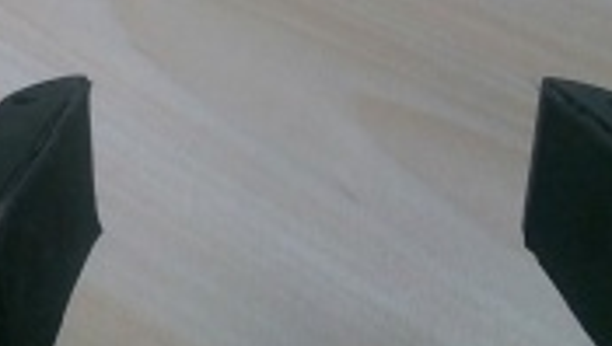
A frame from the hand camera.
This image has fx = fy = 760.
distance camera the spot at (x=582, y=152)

about 93 mm

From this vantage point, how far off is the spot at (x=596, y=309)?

about 92 mm

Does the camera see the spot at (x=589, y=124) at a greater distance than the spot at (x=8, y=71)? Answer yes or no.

no

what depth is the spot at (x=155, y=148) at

about 172 mm

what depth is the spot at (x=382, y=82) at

about 179 mm

